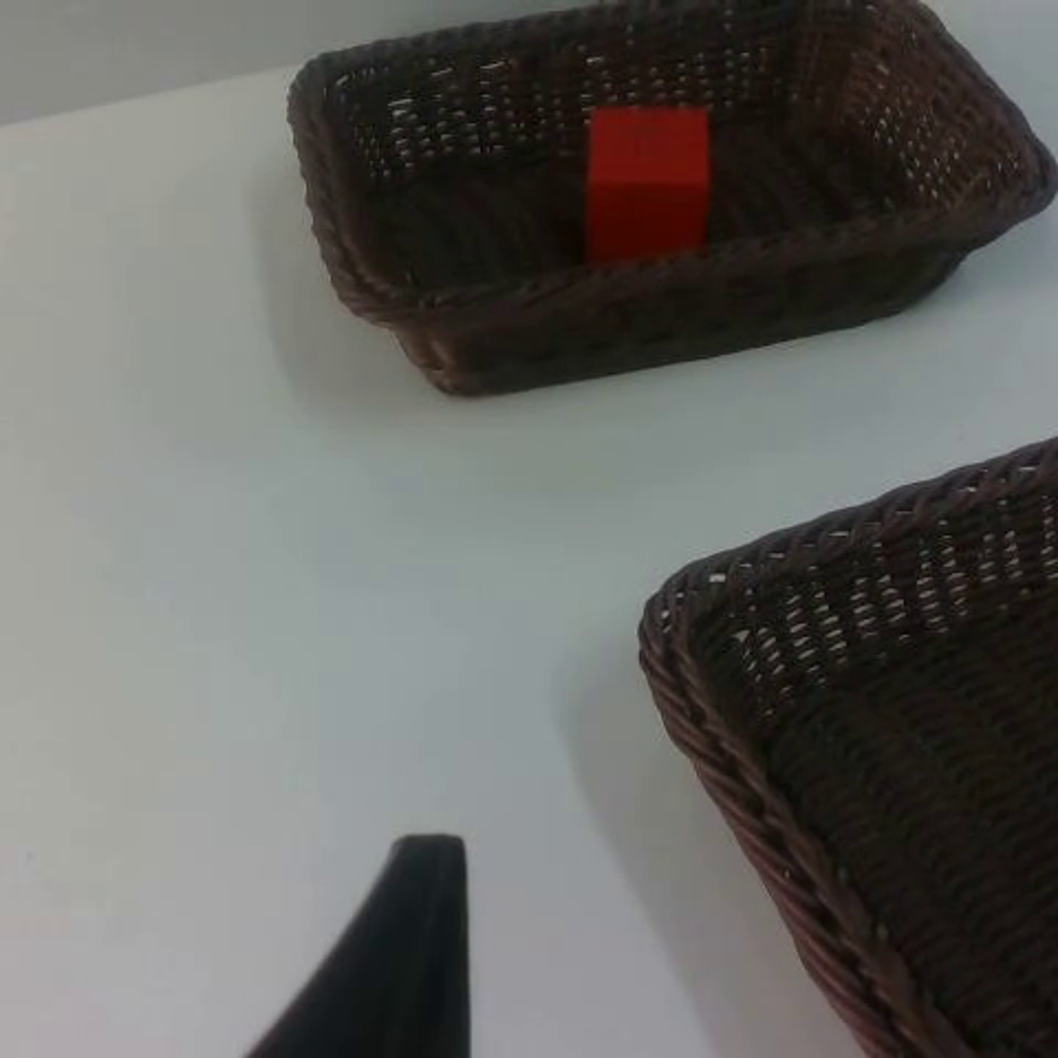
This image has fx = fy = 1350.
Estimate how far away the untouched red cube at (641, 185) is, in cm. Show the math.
True span ≈ 4.8 cm
Opposite edges: (587, 185), (708, 185)
Apparent span = 708 - 587 = 121 px
Distance = focal length * true span / apparent span = 1350 * 4.8 / 121 = 53.6 cm
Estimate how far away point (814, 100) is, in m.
0.654
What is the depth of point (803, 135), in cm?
65.2
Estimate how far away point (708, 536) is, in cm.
51.3
